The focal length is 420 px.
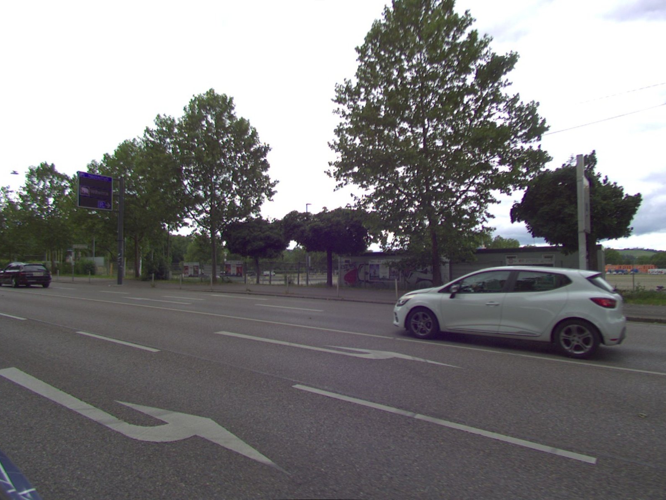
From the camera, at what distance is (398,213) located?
1855 centimetres

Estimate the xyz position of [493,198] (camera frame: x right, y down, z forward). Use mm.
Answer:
(6563, -2038, 17182)

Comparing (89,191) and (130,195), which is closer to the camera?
(89,191)

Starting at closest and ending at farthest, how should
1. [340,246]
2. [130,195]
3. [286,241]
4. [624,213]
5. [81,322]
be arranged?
[81,322] → [624,213] → [340,246] → [286,241] → [130,195]

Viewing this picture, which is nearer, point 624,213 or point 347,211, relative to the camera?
point 624,213

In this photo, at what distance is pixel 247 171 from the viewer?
1196 inches

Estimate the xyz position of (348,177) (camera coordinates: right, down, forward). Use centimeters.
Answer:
(72, -341, 2014)

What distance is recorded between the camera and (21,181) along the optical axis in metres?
45.8

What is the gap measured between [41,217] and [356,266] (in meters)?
39.5

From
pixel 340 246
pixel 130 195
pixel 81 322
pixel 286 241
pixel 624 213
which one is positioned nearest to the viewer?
pixel 81 322

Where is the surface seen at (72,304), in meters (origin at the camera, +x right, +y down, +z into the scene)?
(-8.41, 1.72, 13.18)

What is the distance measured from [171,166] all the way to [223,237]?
5.76 meters

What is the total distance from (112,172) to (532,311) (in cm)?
3060

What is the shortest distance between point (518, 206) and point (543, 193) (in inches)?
42.7

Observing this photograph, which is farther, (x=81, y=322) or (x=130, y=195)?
(x=130, y=195)

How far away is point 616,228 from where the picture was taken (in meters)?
16.8

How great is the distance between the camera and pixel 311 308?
45.0ft

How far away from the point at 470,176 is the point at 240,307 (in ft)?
34.0

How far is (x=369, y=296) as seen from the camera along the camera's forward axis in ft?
61.6

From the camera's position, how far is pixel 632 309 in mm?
6177

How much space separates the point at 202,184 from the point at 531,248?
70.1 feet

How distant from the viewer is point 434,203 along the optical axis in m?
19.4

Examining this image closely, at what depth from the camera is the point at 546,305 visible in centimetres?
682
